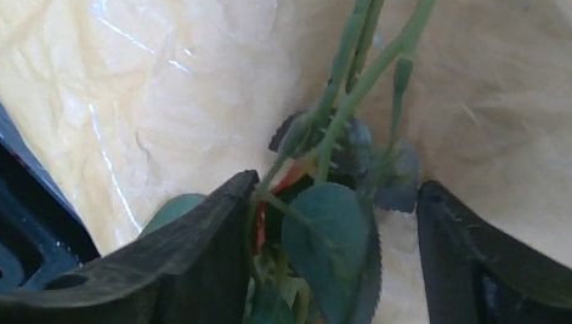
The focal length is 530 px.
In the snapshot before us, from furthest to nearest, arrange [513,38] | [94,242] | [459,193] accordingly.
[94,242] > [459,193] > [513,38]

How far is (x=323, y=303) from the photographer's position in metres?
0.122

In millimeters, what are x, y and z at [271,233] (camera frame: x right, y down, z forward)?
(-3, 17, 131)

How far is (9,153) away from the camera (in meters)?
0.220

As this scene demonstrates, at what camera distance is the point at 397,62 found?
130 millimetres

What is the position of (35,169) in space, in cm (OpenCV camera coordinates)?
(-9.2, 0.2, 20.7)

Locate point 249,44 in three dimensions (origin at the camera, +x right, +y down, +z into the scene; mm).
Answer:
(-9, -32, 142)

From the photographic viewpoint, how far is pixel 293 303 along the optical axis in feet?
0.458

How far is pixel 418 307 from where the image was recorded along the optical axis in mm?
162

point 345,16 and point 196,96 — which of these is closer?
point 345,16

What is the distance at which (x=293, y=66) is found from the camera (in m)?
0.140

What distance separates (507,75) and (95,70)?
0.121 m

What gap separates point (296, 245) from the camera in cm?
12.3

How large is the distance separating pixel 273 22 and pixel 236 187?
0.144 ft

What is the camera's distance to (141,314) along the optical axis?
0.209 feet

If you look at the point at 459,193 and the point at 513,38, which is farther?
the point at 459,193

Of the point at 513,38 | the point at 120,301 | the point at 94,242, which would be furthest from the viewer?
the point at 94,242

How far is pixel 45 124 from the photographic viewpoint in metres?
0.185

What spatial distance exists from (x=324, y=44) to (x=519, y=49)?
48mm

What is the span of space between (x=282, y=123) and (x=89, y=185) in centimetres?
8.1

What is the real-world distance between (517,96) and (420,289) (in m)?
0.067

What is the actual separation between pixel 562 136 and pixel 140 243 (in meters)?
0.101
